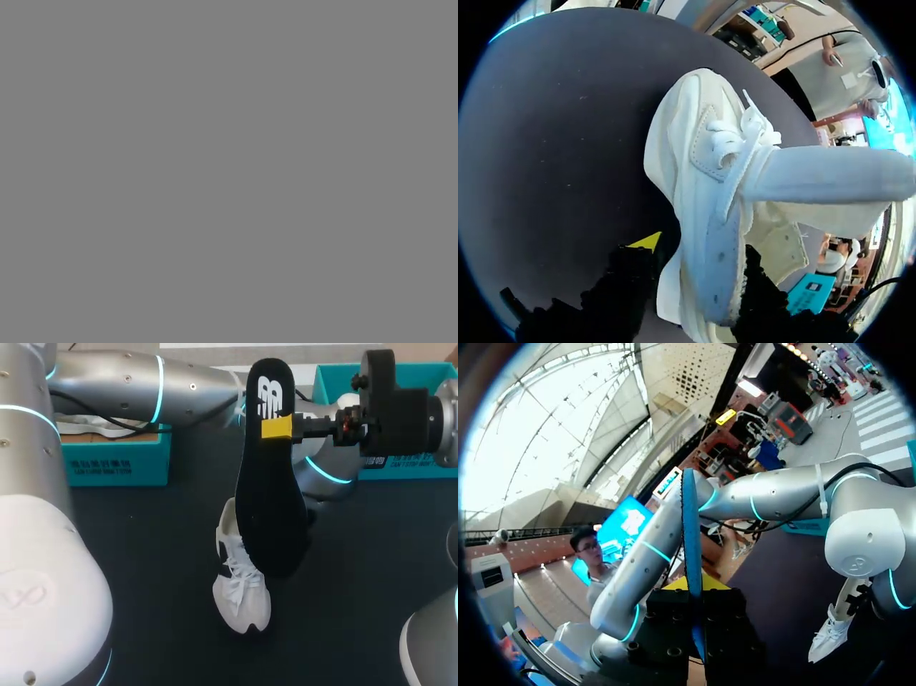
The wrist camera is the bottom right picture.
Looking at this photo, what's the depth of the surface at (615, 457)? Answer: Around 4.76 m
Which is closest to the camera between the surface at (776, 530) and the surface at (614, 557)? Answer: The surface at (776, 530)
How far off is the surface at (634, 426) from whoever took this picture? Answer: Around 4.56 m
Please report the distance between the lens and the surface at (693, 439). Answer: Around 6.56 m
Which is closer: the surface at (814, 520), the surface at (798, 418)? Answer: The surface at (814, 520)
